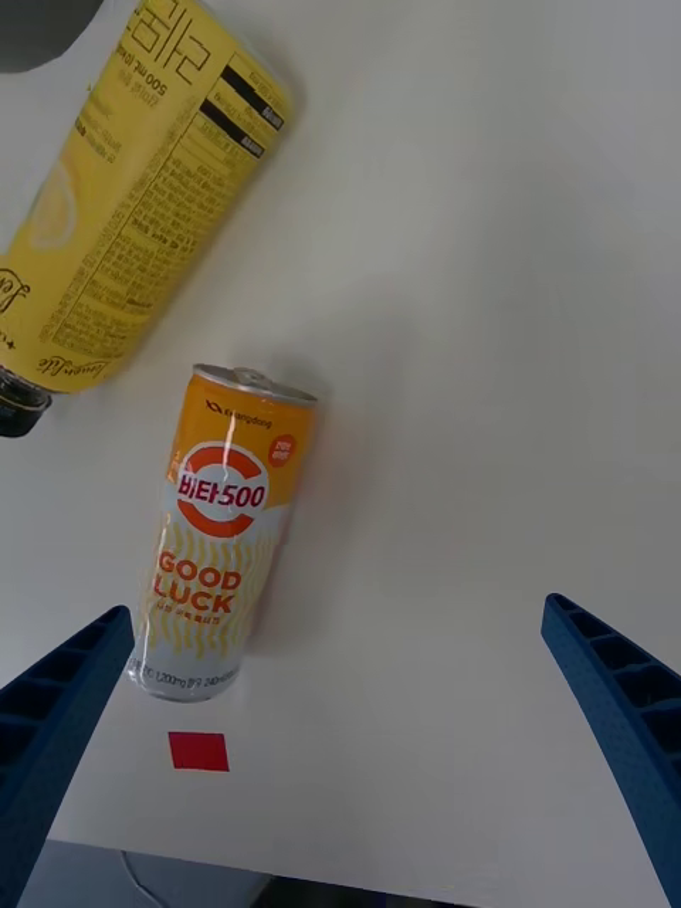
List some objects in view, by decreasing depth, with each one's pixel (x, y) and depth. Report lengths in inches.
- red square sticker: [192, 751]; 11.0 in
- orange and white can: [243, 437]; 7.9 in
- yellow plastic bottle: [180, 115]; 7.8 in

